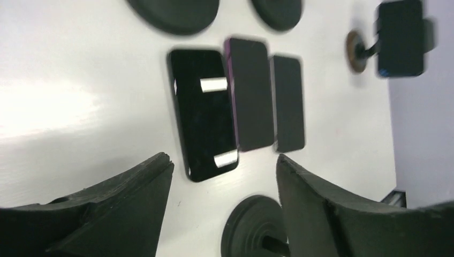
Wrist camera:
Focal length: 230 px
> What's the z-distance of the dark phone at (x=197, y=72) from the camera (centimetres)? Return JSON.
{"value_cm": 25.7}
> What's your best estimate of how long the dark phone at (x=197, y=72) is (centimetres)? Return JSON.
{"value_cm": 14.5}
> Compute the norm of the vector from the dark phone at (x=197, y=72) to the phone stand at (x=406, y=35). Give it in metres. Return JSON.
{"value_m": 0.411}
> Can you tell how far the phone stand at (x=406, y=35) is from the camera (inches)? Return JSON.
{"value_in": 16.6}
